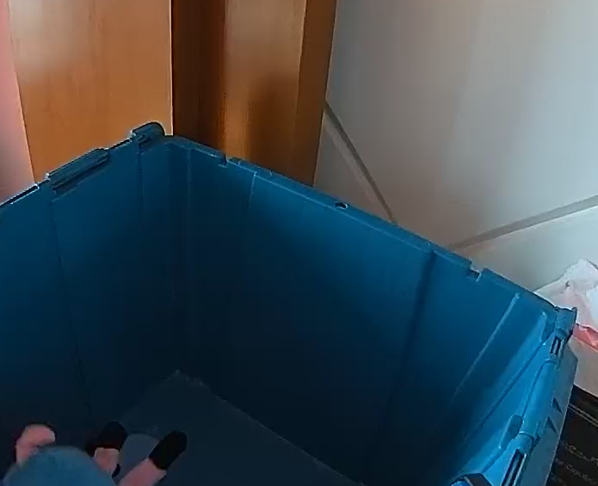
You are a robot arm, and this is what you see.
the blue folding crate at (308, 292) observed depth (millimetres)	460
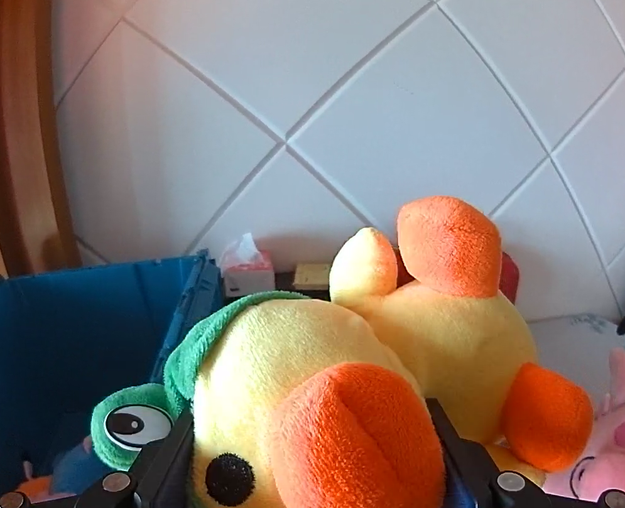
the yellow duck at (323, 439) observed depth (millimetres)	72
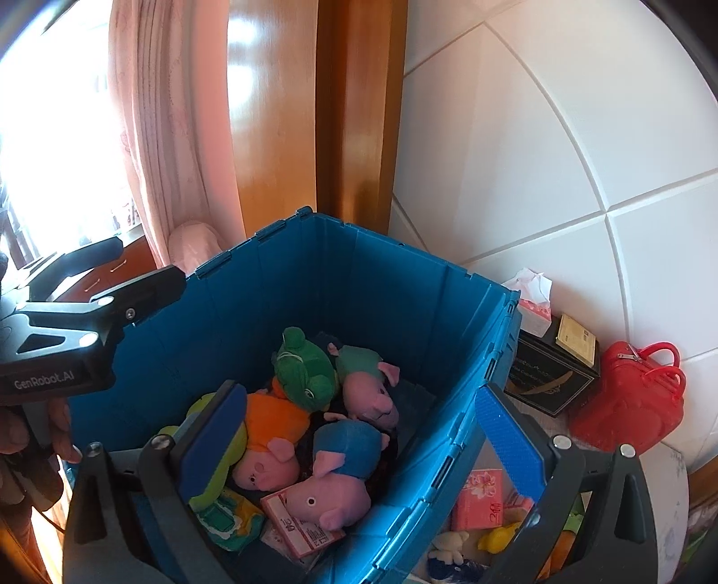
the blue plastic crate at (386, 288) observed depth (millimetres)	479
